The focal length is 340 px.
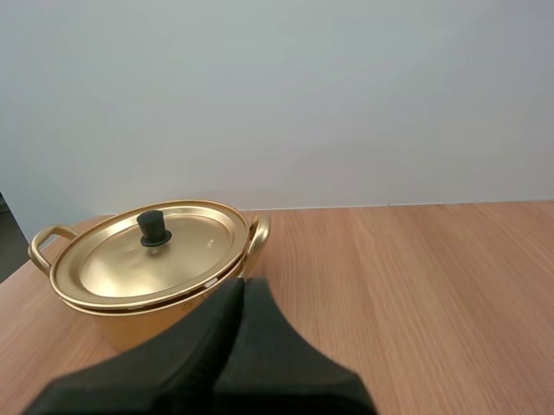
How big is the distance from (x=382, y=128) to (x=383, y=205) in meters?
0.12

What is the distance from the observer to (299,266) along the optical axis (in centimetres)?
37.7

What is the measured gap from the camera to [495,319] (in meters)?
0.29

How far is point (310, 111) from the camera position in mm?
438

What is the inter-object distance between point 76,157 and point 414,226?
477 millimetres

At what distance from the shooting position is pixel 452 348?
269 mm

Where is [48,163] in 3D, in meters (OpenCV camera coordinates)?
(-0.340, -0.062, 0.482)

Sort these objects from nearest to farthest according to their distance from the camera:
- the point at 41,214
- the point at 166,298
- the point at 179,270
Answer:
the point at 166,298, the point at 179,270, the point at 41,214

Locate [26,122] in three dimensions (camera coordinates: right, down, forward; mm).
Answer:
(-349, -115, 453)

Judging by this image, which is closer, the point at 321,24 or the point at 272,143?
the point at 321,24

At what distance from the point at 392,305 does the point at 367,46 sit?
298 mm

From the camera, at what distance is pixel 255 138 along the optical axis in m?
0.46

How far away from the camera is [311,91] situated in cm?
42.6

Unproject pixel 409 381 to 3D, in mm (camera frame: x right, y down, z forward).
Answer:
(93, 129, 246)

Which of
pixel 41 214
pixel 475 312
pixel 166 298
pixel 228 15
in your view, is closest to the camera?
pixel 166 298

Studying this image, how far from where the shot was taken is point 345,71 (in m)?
0.41

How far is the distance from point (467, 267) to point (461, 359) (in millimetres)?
126

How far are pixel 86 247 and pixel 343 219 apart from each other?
309 millimetres

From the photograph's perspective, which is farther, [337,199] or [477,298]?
[337,199]

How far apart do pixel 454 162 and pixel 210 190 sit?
348 mm

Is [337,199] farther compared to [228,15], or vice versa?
[337,199]

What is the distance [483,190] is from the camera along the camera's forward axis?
0.48 meters

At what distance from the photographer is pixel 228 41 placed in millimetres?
400
